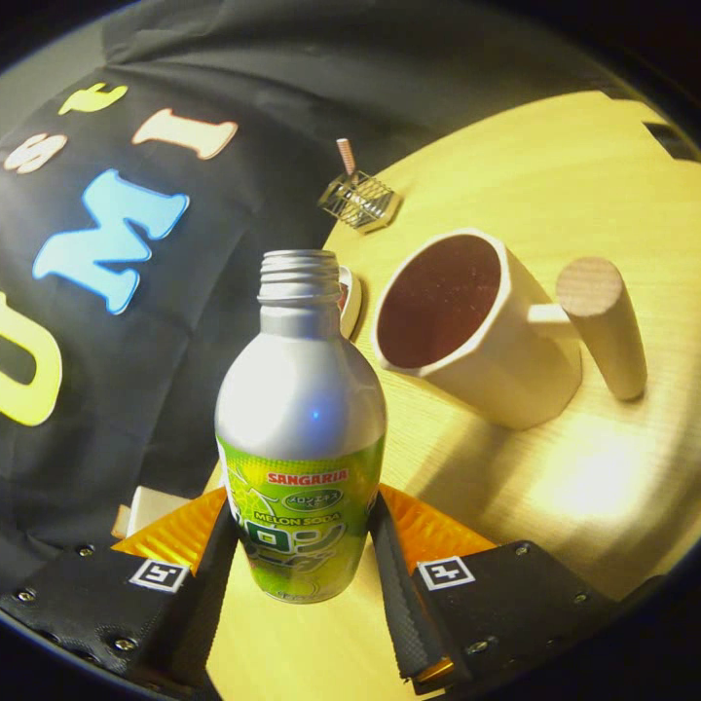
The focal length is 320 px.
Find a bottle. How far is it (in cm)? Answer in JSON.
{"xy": [300, 428], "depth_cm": 8.9}
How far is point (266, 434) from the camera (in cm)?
9.0
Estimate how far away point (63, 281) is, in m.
0.577
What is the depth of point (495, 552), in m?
0.067
